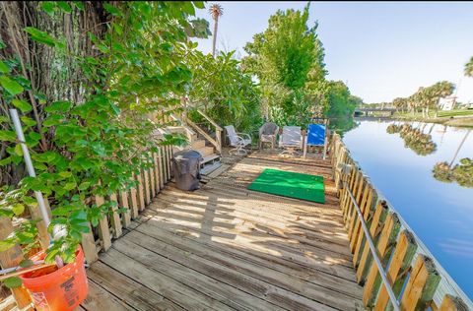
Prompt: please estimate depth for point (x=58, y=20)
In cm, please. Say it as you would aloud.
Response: one hundred ninety-eight centimetres

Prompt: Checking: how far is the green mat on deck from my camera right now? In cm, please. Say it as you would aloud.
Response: four hundred centimetres

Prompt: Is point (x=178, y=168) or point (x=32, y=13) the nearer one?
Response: point (x=32, y=13)

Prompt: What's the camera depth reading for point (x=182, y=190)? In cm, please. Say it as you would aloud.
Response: three hundred seventy-three centimetres

